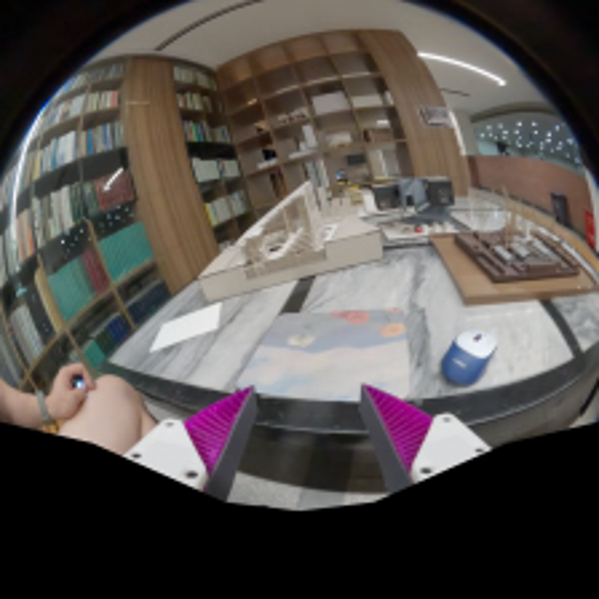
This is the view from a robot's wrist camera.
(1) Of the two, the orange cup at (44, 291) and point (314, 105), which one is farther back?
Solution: not in view
